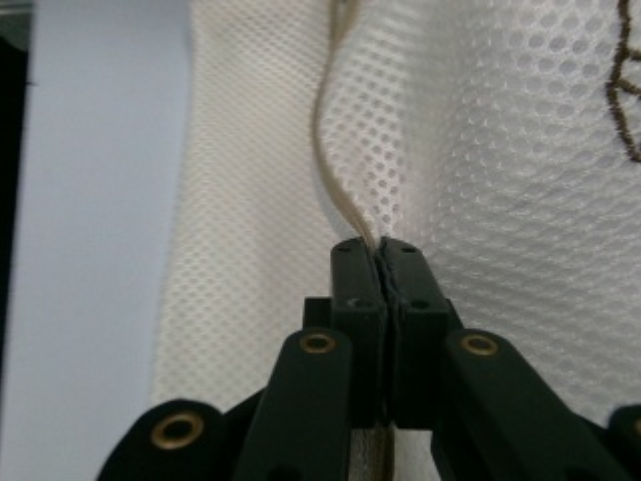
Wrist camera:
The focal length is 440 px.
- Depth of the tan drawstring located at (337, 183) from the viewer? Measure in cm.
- 14.1 cm.
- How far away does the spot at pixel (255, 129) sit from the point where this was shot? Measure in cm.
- 19.0 cm.
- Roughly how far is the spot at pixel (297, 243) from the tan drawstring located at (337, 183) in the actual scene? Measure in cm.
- 3.4 cm.
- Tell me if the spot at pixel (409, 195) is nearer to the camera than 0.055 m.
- No.
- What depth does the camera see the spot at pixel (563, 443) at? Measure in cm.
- 4.9 cm.
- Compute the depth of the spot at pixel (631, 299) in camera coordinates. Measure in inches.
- 4.3 in.
